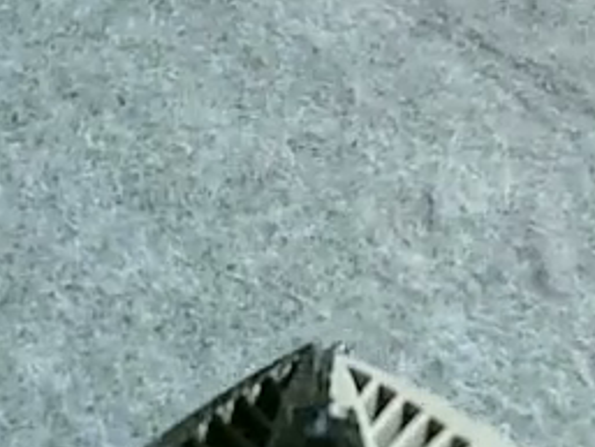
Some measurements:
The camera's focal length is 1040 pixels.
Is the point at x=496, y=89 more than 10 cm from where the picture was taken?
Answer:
Yes
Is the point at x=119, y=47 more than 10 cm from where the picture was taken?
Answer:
Yes
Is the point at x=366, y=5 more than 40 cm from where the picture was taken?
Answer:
No
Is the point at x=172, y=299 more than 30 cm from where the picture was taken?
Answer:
No
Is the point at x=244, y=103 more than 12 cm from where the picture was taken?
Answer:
Yes
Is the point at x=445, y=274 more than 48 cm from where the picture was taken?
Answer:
No
